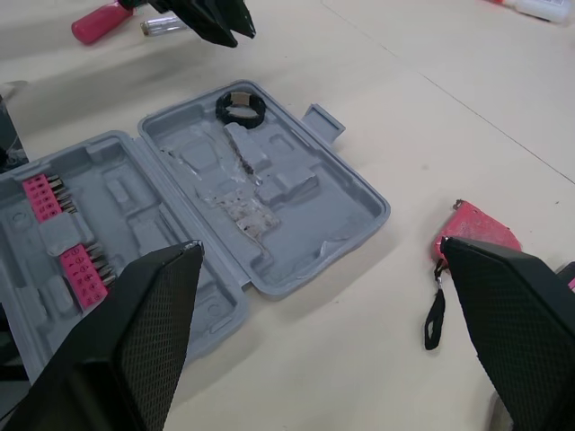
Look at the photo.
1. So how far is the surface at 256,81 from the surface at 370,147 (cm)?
14.5 centimeters
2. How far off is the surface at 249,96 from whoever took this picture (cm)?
33.7 centimeters
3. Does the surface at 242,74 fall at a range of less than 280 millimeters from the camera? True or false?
False
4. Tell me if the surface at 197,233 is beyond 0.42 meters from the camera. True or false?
False
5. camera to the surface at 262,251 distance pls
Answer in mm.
246 millimeters
